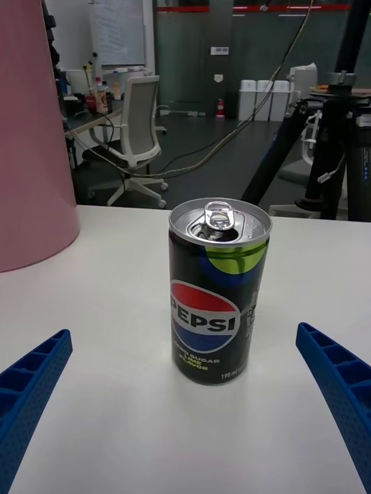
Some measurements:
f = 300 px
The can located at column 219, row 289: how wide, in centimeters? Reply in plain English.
The breadth of the can located at column 219, row 289 is about 4.7 centimetres.
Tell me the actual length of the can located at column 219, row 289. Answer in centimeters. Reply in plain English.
In the real world, the longest dimension of the can located at column 219, row 289 is about 11.2 centimetres.
